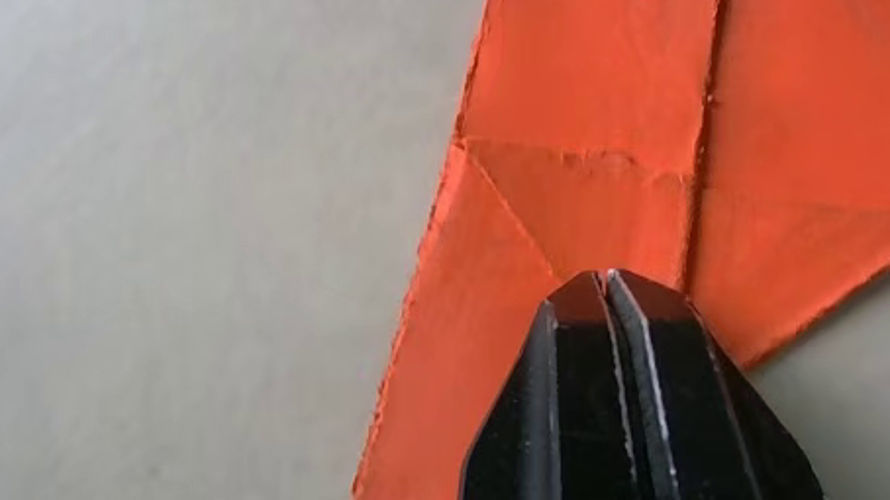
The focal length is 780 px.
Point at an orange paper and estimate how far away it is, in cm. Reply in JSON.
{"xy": [708, 100], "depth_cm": 11.5}
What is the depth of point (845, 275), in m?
0.103
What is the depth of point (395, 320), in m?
0.108
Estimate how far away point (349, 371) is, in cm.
10.6
